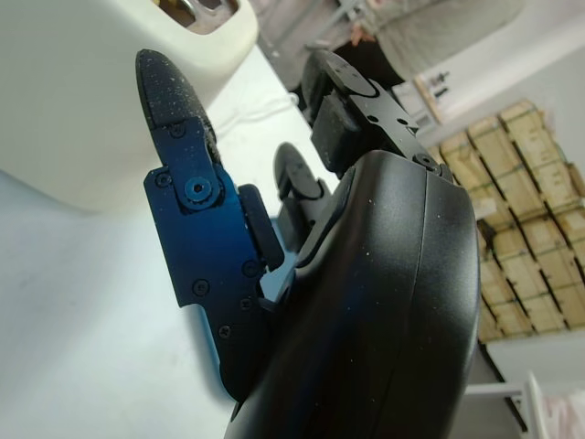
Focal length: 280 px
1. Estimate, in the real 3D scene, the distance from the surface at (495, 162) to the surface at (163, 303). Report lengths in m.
2.9
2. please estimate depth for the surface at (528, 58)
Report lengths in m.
2.2
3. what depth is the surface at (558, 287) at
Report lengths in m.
2.4
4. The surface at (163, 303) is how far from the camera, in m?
0.2
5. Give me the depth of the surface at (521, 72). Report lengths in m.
2.2
